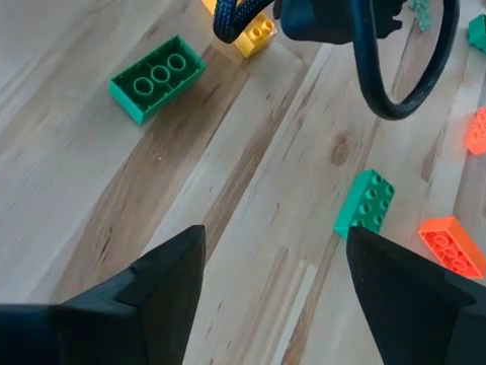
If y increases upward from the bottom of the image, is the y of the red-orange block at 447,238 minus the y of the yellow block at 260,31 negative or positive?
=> negative
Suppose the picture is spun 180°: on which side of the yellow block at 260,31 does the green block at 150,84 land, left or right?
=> right
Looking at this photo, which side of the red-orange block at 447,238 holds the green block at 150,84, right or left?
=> left
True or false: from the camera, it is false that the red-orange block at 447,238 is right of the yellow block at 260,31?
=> false
